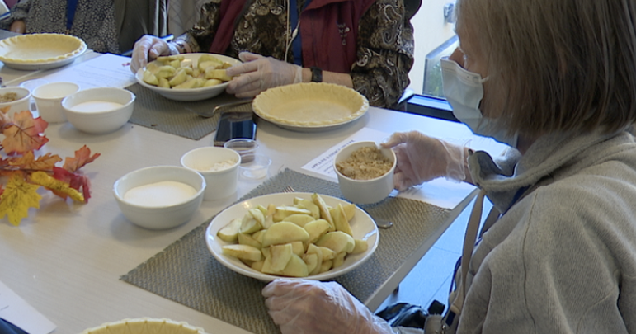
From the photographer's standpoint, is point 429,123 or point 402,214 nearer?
point 402,214

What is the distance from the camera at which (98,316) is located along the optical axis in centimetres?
101

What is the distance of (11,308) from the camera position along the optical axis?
1.02 m

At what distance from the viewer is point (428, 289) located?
245cm

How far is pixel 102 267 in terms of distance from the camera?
3.71 feet

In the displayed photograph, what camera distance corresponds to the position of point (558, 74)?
965 mm

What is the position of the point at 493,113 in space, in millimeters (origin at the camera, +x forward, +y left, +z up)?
(1092, -265, 81)

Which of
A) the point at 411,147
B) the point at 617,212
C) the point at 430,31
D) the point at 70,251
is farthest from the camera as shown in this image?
the point at 430,31

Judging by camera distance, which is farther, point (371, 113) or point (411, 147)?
point (371, 113)

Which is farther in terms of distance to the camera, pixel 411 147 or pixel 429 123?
pixel 429 123

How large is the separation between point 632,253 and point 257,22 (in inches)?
57.6

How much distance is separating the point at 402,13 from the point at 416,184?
707 mm

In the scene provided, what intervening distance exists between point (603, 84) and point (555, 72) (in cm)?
6

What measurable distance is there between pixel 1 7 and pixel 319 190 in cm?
194

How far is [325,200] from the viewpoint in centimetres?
125

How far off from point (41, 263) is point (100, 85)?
0.85 m

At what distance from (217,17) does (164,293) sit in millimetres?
1328

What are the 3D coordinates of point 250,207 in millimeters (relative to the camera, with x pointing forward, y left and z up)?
(1261, 123, -73)

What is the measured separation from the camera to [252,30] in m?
2.12

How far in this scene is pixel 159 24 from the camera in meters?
2.69

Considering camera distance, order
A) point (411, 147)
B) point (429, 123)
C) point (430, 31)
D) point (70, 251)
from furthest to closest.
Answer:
point (430, 31) → point (429, 123) → point (411, 147) → point (70, 251)

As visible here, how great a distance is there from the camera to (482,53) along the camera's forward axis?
41.4 inches

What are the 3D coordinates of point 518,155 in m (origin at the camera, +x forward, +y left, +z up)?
(1.25, -0.35, 0.02)
